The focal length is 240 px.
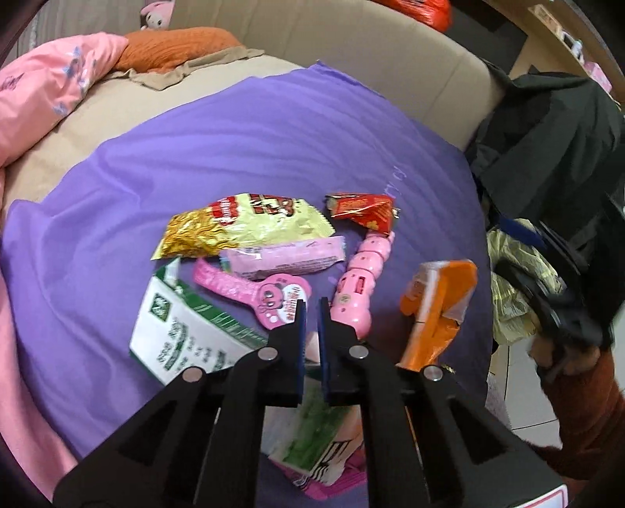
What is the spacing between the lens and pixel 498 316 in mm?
319

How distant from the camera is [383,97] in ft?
2.07

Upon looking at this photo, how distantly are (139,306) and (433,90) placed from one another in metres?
0.85

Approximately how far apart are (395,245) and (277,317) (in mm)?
164

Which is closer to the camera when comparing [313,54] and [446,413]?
[446,413]

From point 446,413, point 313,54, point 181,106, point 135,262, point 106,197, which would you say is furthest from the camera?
point 313,54

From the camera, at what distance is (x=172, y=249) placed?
0.543ft

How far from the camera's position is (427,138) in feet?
1.77

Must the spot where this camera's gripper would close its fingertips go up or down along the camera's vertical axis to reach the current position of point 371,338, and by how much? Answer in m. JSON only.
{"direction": "down", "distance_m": 0.045}

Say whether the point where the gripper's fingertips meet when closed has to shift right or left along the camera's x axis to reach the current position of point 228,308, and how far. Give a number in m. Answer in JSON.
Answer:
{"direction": "left", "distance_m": 0.064}

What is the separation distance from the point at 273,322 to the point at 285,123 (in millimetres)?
322

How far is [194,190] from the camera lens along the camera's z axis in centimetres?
22.2

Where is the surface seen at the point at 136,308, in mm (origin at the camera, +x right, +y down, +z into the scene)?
(-133, 46, 145)

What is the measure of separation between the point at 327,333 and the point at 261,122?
35.1 centimetres

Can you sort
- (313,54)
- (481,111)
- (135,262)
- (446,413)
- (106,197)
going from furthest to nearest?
(313,54), (481,111), (106,197), (135,262), (446,413)

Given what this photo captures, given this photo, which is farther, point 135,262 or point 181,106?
point 181,106

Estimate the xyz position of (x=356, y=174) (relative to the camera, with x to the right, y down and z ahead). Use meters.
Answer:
(0.068, -0.109, 0.331)

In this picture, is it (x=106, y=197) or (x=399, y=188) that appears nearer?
(x=106, y=197)

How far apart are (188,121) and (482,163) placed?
0.74m

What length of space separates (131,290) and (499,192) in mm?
817

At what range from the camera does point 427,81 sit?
543 mm

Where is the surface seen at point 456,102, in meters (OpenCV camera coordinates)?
(0.462, -0.465, 0.543)

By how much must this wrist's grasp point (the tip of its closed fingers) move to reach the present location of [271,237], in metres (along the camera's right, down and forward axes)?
(-0.032, -0.045, 0.070)

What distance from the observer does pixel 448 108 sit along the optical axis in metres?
0.57

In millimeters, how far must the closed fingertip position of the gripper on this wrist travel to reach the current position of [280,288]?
60

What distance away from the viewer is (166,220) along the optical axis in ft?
0.64

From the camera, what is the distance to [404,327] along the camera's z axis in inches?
8.42
